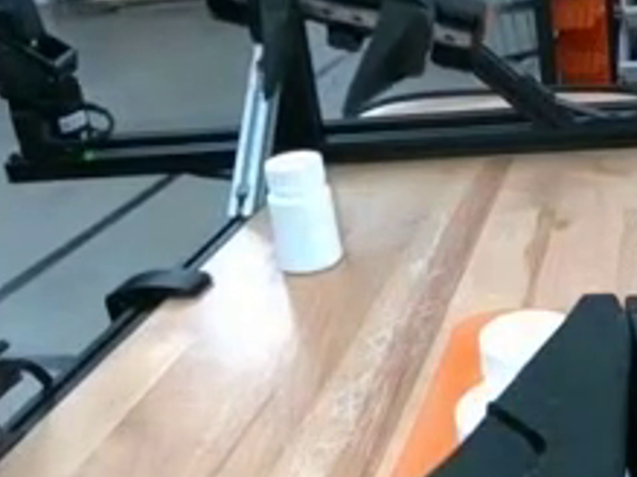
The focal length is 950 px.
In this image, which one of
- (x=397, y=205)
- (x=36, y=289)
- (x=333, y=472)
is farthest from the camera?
(x=36, y=289)

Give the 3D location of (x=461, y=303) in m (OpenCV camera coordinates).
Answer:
(0.082, 0.037, 0.532)

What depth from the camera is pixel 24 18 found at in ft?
2.697

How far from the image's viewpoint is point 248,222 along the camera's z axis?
2.365 feet

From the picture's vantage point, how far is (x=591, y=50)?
8.173 ft

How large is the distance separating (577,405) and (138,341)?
0.514 meters

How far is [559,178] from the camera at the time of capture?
0.687 meters

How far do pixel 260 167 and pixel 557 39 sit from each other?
6.452ft

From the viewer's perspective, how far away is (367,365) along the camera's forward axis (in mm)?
493

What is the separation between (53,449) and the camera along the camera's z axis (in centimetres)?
48.1

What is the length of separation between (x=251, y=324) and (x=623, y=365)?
1.595ft

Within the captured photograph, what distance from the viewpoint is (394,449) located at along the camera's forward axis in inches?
16.66

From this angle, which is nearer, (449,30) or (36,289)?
(449,30)

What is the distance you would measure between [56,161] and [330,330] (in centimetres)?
44.5

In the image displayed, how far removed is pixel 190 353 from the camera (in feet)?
1.781

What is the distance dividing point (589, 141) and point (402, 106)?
0.226 meters

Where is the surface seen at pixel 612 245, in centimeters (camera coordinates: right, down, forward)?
(18.2, 0.5, 56.4)

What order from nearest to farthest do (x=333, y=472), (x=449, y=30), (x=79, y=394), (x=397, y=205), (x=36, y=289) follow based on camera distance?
(x=333, y=472) < (x=79, y=394) < (x=449, y=30) < (x=397, y=205) < (x=36, y=289)

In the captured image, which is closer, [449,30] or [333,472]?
[333,472]

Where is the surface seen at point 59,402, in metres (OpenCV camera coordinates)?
(-0.126, 0.082, 0.521)

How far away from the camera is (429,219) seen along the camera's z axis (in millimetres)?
662

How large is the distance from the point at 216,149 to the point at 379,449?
474mm

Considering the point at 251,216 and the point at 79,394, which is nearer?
the point at 79,394
